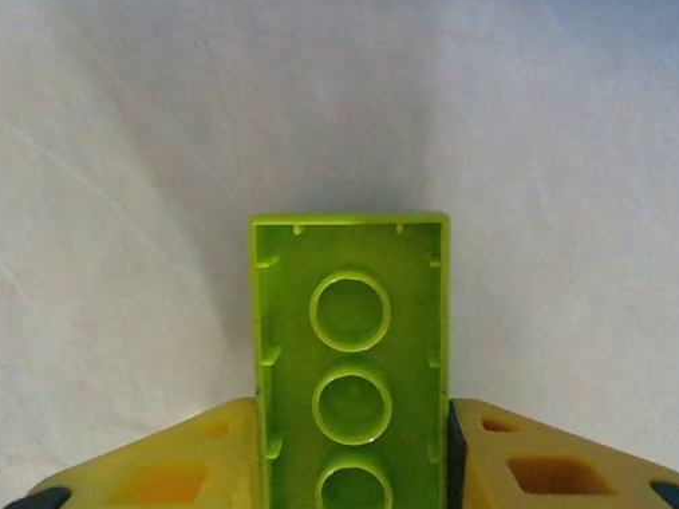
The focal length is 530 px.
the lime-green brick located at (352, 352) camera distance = 3.4 inches.
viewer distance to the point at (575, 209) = 3.7 inches.
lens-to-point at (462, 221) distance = 3.8 inches.
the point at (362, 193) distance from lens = 3.8 inches.
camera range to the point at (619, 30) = 3.5 inches.
